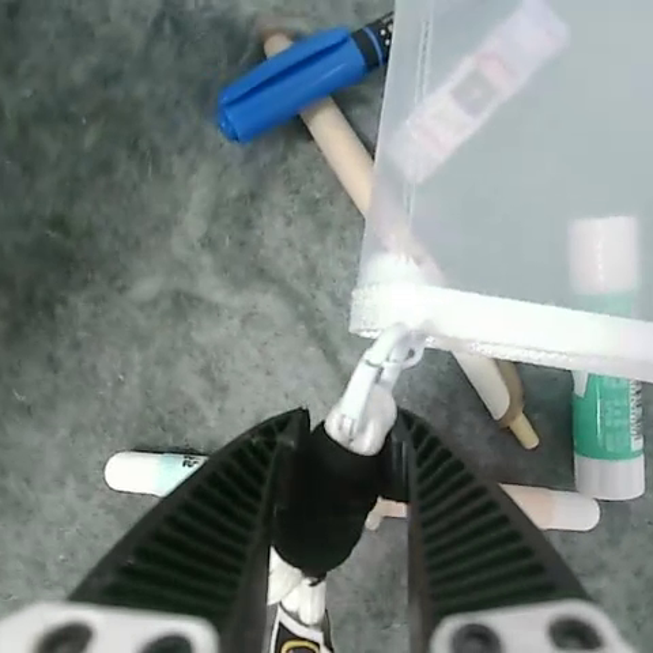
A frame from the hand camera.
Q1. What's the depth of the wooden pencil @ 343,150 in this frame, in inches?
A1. ~7.0 in.

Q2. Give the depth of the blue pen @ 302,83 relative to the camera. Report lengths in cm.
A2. ~17.3 cm.

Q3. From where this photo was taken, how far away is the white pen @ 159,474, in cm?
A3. ~17.5 cm.

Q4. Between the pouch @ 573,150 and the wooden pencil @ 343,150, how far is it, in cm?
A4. ~6.9 cm.

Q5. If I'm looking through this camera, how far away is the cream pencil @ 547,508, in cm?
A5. ~18.4 cm.

